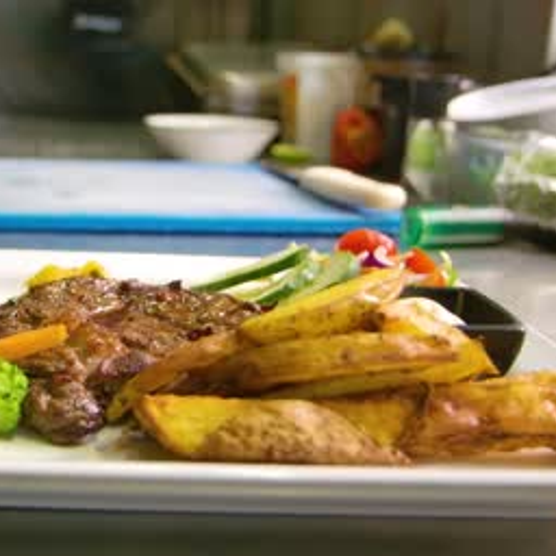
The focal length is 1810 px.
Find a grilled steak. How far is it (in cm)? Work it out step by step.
Position in the image: (100, 342)
Opposite edges: (24, 370), (255, 307)
Apparent span = √((255 − 24)² + (370 − 307)²) = 239 px
True span ≈ 10.3 cm
Distance from the camera = focal length × true span / apparent span = 1810 × 10.3 / 239 = 78.0 cm
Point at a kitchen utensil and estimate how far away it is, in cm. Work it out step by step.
Position in the image: (342, 185)
Opposite edges: (263, 163), (405, 203)
Apparent span = √((405 − 263)² + (203 − 163)²) = 148 px
True span ≈ 10.3 cm
Distance from the camera = focal length × true span / apparent span = 1810 × 10.3 / 148 = 126.0 cm
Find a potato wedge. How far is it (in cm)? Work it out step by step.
Position in the image: (259, 431)
Opposite edges: (135, 413), (407, 459)
Apparent span = √((407 − 135)² + (459 − 413)²) = 276 px
True span ≈ 10.4 cm
Distance from the camera = focal length × true span / apparent span = 1810 × 10.4 / 276 = 68.2 cm
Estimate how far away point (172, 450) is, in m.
0.687
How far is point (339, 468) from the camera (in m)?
0.667
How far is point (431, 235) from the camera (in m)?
1.167
